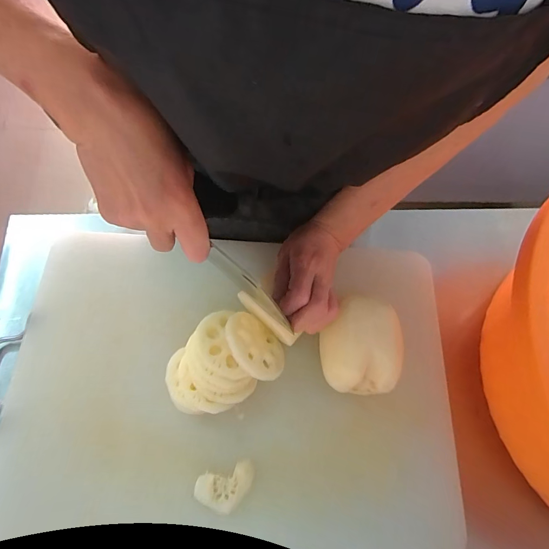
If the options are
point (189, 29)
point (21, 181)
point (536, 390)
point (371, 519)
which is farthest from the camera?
point (21, 181)

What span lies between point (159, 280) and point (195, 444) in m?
0.178

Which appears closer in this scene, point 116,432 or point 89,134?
point 89,134

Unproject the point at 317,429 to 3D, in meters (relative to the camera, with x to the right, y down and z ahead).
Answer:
(0.045, 0.162, 0.367)

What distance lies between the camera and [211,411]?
338mm

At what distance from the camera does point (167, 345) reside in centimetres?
38.0

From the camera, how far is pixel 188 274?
0.400 metres

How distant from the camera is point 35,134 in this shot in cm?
140.6

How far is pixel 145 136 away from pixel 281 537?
0.356m

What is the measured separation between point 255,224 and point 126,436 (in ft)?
0.828

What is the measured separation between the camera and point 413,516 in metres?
0.334

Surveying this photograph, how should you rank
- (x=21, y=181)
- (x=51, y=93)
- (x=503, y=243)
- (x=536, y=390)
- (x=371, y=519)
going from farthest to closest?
(x=21, y=181), (x=503, y=243), (x=371, y=519), (x=536, y=390), (x=51, y=93)

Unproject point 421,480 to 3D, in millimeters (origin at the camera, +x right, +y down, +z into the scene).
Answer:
(146, 205, 348)

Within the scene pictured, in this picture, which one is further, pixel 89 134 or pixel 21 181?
pixel 21 181

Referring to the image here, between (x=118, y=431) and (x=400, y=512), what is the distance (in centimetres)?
28.4

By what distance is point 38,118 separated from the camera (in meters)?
1.411

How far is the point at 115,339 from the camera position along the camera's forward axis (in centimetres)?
38.3

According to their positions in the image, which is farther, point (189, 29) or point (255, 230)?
point (255, 230)

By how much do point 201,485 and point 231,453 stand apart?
0.038 meters

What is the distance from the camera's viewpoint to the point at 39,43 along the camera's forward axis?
0.209 metres

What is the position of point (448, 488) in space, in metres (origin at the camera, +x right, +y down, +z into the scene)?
(0.171, 0.210, 0.344)

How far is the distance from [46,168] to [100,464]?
141.9 cm

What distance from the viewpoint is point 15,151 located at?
1374mm
